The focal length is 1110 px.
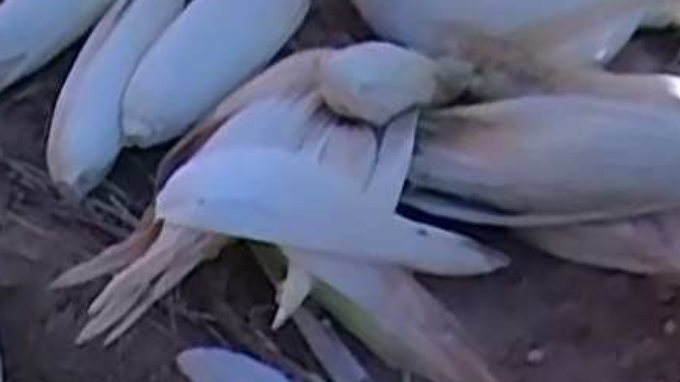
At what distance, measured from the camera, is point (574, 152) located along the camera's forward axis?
0.665m

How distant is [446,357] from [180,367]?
5.95 inches

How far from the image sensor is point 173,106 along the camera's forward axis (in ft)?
2.314

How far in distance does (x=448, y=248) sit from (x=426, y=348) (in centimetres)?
5.7

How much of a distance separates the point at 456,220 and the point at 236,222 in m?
0.164

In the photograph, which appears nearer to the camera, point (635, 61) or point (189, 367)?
point (189, 367)

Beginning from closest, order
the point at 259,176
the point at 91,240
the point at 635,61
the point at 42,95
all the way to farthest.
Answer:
the point at 259,176, the point at 91,240, the point at 42,95, the point at 635,61

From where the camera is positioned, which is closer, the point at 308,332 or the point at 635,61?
the point at 308,332

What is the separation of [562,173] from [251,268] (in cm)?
19.1

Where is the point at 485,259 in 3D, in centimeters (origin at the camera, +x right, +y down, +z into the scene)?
(8.0, 3.8, 62.6)

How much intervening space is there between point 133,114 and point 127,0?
4.40 inches

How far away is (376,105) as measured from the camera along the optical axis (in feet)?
2.242

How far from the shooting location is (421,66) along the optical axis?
737 millimetres

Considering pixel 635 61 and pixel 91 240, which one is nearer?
pixel 91 240

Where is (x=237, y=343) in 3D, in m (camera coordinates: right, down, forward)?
(-0.059, 0.089, 0.643)

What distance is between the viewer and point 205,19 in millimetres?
718

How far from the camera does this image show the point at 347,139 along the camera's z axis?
2.207 ft

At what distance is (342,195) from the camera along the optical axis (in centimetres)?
62.1

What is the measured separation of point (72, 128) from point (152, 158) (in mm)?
56

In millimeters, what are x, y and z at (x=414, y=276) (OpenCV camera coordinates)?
(42, 50, 651)

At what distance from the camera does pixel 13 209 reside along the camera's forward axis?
695 mm

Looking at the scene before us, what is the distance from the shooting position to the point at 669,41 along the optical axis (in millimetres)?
1074

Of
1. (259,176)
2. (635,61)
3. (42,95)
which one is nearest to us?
(259,176)
